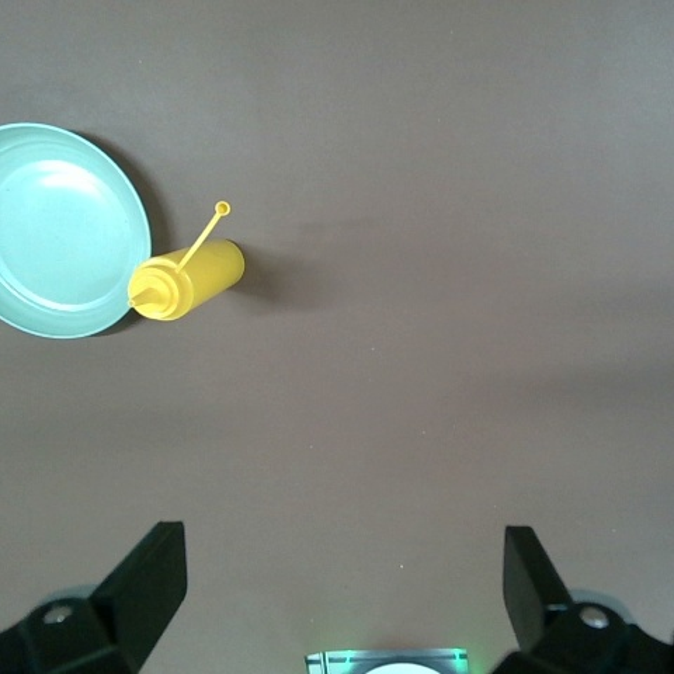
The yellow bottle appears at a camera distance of 387 millimeters.
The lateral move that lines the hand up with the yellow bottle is 137 millimeters to the left.
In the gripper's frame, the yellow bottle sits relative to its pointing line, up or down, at 75 millimeters up.
